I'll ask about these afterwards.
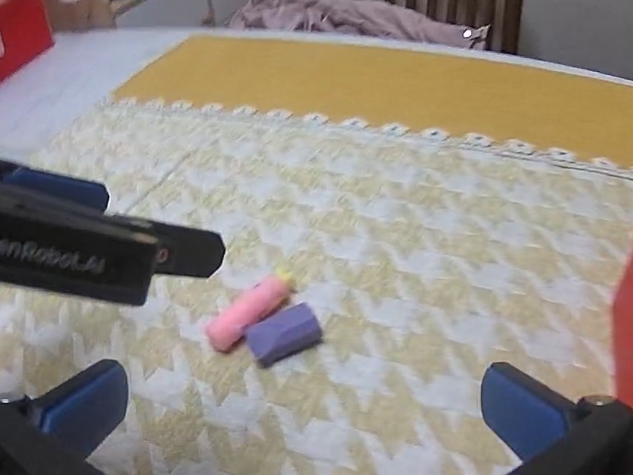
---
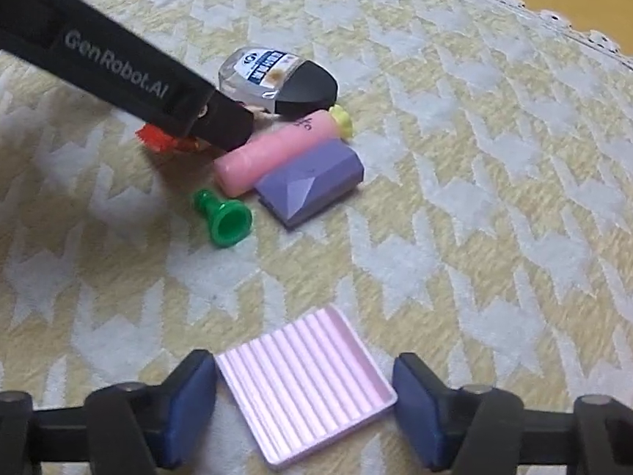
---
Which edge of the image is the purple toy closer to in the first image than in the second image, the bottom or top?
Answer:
bottom
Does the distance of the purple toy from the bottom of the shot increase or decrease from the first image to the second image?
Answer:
increase
